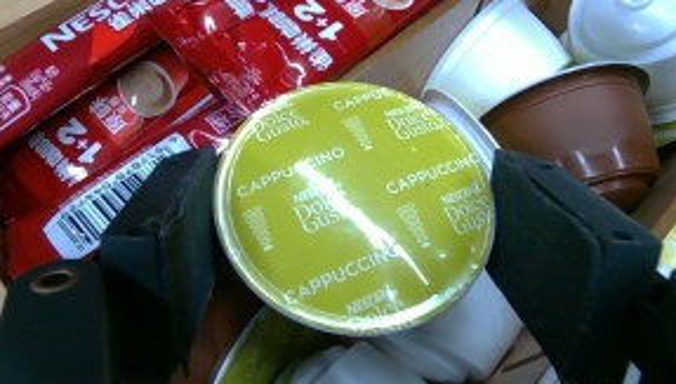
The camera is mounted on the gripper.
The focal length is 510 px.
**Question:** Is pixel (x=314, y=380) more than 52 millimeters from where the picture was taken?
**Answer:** yes

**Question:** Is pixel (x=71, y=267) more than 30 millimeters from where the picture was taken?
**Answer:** yes

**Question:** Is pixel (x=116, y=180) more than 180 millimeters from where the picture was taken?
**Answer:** no

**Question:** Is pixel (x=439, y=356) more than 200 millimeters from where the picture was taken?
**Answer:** no

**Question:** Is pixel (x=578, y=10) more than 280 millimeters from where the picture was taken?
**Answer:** no

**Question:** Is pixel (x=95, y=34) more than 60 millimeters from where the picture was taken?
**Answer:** yes

